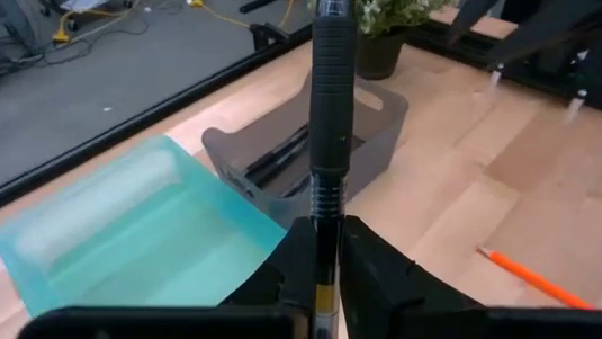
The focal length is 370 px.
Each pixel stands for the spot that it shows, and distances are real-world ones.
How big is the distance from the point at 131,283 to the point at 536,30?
0.37 m

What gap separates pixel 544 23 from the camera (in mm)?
152

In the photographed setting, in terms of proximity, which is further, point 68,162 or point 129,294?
point 68,162

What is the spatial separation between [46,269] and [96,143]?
0.614 feet

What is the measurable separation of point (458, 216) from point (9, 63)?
3.13m

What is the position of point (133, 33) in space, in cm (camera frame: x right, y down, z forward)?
(-130.9, -106.2, 277.3)

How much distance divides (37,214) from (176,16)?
300.6 centimetres

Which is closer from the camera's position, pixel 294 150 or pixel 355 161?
pixel 355 161

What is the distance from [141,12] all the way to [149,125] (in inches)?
119.96

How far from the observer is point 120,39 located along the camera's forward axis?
270.7cm

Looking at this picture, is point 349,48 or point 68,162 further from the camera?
point 68,162

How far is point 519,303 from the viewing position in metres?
0.32

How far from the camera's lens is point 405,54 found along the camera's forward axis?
0.63 m

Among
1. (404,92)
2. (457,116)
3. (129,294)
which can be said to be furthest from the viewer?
(404,92)

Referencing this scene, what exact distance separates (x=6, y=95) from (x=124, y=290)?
2656mm

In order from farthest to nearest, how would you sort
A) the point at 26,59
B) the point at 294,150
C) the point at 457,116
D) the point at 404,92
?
the point at 26,59 > the point at 404,92 > the point at 457,116 > the point at 294,150

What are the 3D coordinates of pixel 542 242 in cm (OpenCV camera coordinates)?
(24.0, 7.3, 36.9)

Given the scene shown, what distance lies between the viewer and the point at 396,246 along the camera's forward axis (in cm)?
36.7

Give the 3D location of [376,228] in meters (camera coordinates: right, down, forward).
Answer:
(0.078, 0.061, 0.383)

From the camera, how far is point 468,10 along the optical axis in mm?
162

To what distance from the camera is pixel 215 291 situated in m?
0.34

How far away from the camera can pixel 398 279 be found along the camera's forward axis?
0.07 meters

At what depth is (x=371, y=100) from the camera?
46.5 cm
